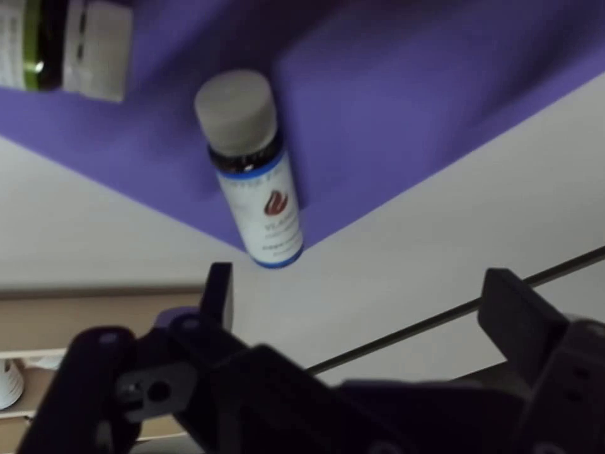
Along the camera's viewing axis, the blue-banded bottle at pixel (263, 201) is 6.2 inches out.
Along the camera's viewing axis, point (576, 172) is 8.9 inches out.
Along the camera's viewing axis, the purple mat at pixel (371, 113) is 6.6 inches out.
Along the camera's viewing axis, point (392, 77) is 6.2 inches out.
